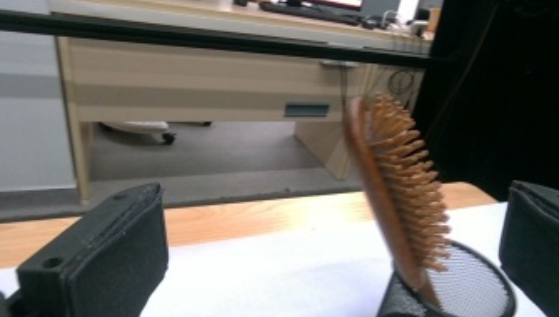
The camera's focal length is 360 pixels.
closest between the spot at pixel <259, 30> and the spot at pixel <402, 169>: spot at pixel <402, 169>
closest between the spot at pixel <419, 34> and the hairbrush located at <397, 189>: hairbrush located at <397, 189>
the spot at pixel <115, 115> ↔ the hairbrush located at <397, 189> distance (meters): 1.33
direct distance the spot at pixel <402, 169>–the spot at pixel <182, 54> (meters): 1.24
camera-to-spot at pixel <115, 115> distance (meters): 1.35
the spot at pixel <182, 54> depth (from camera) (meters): 1.32
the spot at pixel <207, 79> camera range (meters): 1.40
